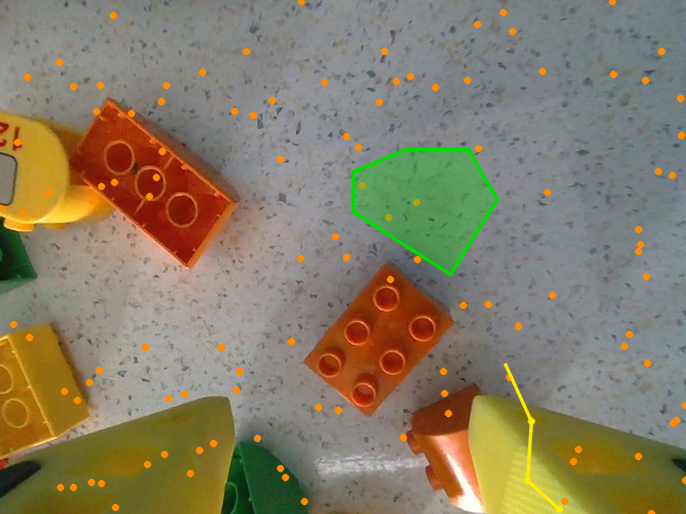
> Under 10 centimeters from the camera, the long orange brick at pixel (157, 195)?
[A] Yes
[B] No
B
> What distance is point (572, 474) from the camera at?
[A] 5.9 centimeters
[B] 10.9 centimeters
A
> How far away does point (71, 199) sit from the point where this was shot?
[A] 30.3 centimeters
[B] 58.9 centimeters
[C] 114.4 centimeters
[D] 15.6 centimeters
D
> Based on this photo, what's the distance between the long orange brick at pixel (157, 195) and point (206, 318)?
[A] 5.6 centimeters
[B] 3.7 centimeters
A
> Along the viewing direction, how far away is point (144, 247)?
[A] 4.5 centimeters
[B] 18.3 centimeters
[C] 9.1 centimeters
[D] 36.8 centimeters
B
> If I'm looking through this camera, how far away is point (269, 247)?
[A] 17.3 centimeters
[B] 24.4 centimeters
A
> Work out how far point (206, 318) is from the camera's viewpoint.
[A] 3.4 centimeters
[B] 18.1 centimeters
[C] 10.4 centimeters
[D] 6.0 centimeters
B
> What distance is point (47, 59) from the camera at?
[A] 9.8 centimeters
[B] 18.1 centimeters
B
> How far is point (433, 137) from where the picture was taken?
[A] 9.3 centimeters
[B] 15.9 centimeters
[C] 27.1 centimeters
B
